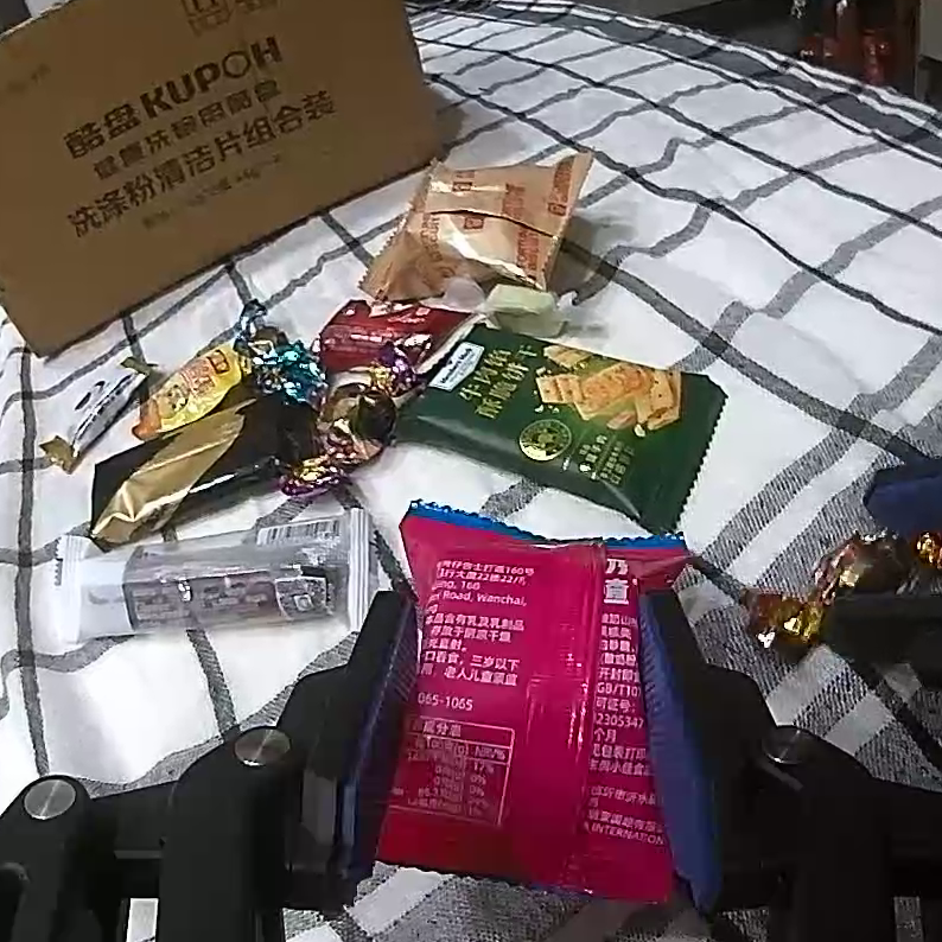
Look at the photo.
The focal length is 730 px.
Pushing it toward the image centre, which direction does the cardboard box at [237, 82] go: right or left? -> Right.
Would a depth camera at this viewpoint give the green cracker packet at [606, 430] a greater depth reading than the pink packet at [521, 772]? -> Yes.
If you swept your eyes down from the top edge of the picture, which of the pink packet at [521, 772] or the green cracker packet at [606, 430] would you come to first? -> The green cracker packet.
